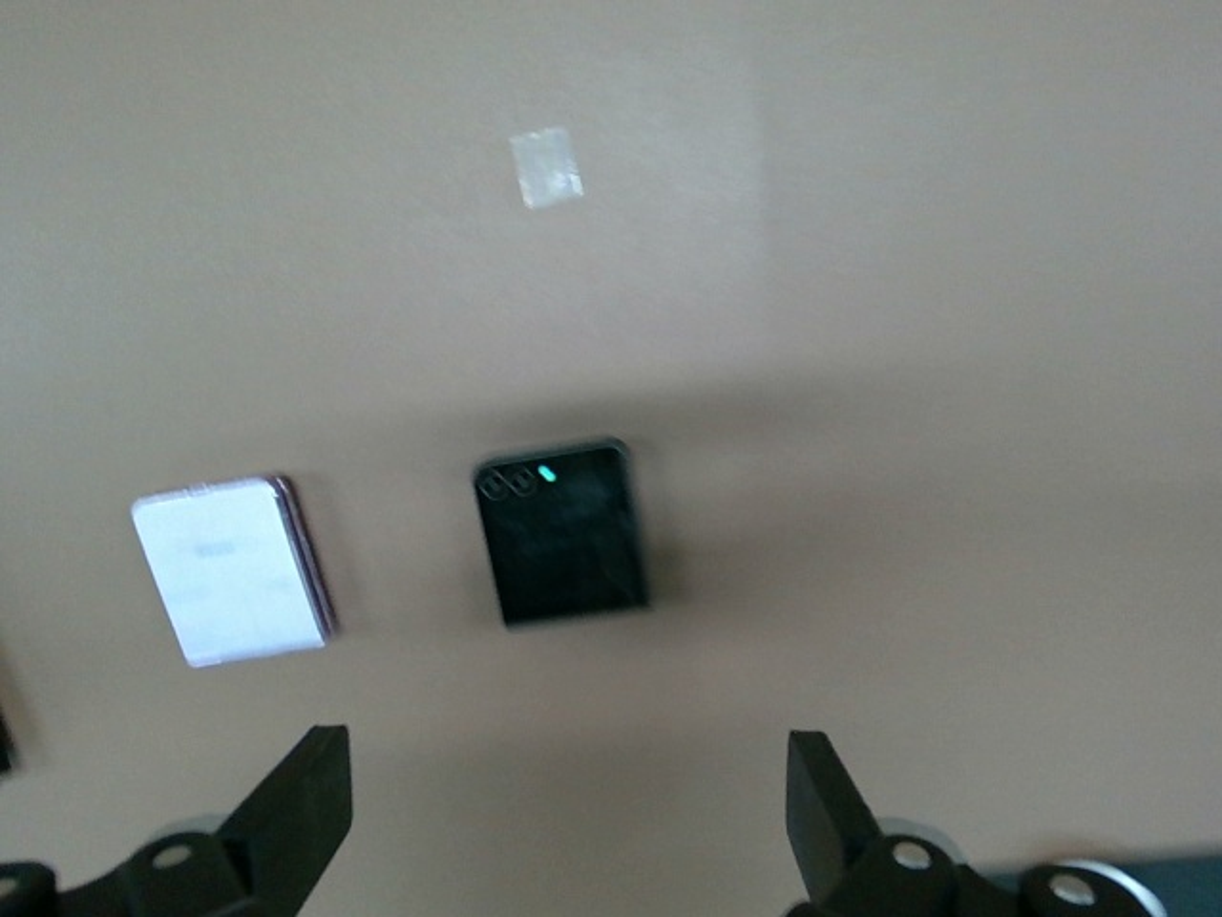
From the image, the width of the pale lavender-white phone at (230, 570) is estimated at 0.077 m.
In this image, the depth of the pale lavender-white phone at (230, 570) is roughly 0.351 m.
